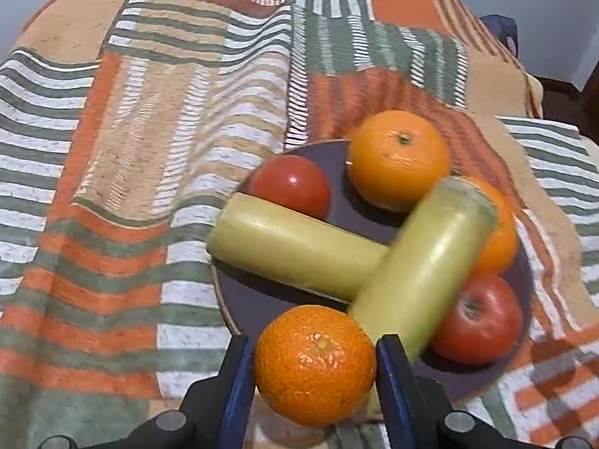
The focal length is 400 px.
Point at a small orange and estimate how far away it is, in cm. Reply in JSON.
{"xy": [315, 358], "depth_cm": 10.3}
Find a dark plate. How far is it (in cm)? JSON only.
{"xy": [250, 299], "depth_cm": 19.8}
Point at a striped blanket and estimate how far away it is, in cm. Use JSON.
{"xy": [26, 290], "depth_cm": 16.8}
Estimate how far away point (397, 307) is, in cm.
15.7
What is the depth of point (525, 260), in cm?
23.2
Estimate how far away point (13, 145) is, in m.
0.232
